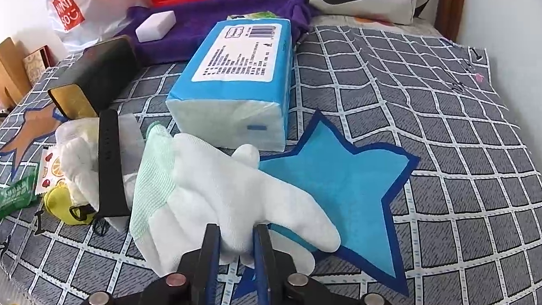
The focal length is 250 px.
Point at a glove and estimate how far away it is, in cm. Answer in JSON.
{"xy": [189, 185], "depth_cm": 14.2}
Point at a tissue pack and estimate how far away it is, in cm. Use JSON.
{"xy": [230, 97], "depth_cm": 17.0}
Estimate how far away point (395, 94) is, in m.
0.215
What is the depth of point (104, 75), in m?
0.270
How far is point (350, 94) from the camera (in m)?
0.231
